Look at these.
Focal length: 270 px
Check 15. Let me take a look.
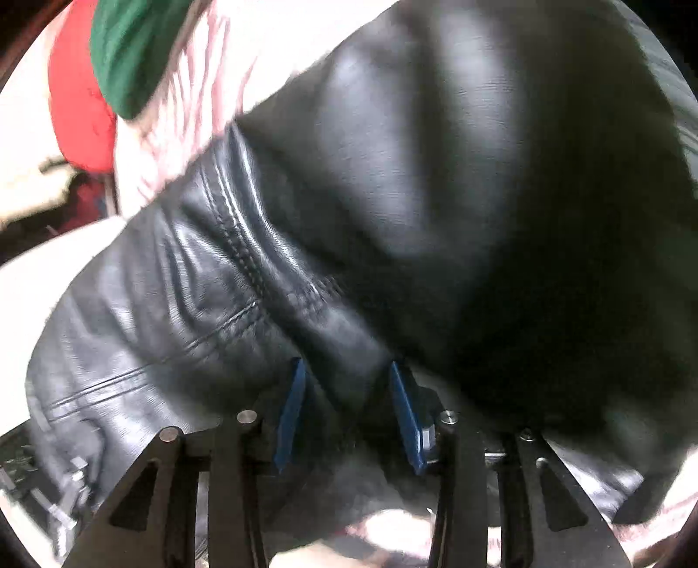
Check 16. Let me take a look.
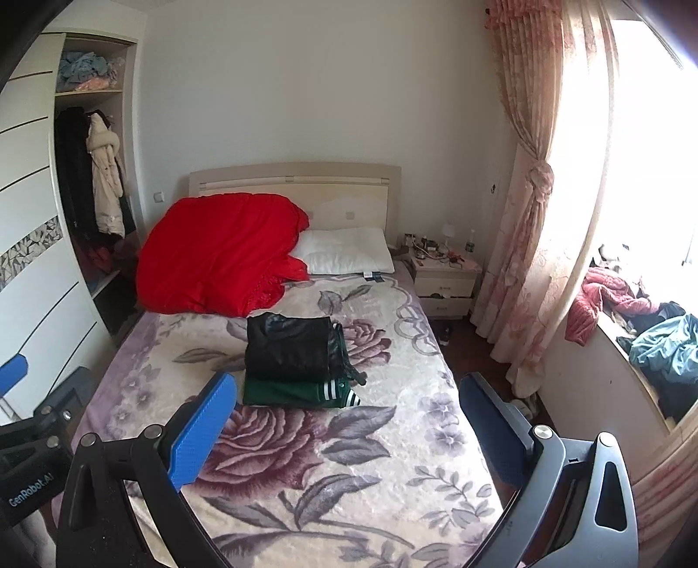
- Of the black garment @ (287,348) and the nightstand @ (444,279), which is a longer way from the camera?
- The more distant is the nightstand.
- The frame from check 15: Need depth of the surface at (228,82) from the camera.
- The depth is 0.204 m.
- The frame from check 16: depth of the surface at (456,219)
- Around 2.089 m.
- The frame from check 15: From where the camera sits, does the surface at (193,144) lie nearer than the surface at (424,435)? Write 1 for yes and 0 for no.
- 0
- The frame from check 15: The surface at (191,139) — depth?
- 0.266 m, roughly.
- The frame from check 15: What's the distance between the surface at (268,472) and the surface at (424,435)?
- It's about 0.049 m.
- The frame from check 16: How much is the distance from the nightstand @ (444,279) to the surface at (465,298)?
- Looks like 0.294 m.
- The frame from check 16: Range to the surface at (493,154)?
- Close to 1.774 m.
